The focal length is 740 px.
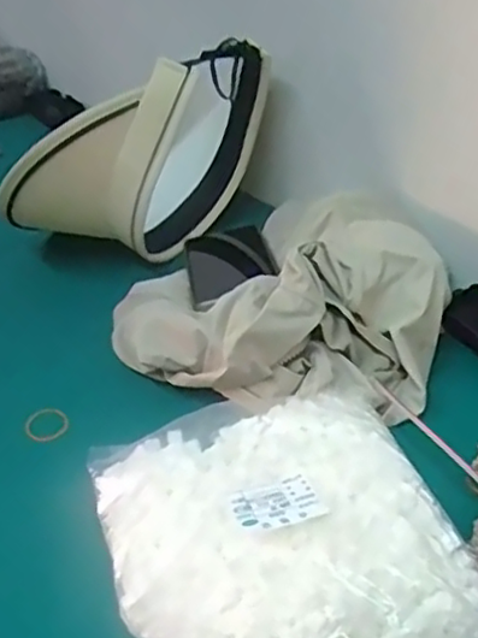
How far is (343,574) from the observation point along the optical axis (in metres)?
0.368

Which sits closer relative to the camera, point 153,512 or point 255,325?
point 153,512

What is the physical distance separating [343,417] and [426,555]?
10.2 cm

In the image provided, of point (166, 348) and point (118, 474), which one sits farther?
point (166, 348)

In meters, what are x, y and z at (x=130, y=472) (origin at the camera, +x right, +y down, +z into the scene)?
(-0.067, 0.095, 0.455)

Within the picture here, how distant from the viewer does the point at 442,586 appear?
1.255 ft

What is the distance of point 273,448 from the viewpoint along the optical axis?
17.73 inches

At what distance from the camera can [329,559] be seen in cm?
37.9

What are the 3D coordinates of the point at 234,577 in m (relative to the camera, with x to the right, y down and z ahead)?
(-0.002, 0.132, 0.372)

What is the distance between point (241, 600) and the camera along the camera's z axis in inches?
14.85

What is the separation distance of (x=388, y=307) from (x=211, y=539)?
0.766 feet

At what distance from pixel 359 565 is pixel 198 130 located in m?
0.475

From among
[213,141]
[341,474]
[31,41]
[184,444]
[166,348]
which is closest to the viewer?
[341,474]

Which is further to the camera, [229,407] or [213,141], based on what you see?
[213,141]

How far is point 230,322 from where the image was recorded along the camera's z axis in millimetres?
517

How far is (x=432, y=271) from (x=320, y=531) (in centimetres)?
24.1

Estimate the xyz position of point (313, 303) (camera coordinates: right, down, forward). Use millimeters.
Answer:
(52, -10, 515)

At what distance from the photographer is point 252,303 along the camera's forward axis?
52.3cm

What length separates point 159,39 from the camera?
1214 mm

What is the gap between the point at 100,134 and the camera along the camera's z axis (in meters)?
0.605

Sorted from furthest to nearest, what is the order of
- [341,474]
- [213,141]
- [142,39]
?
[142,39], [213,141], [341,474]

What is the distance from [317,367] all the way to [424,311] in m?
0.088

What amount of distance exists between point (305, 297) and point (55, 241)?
35.4 cm
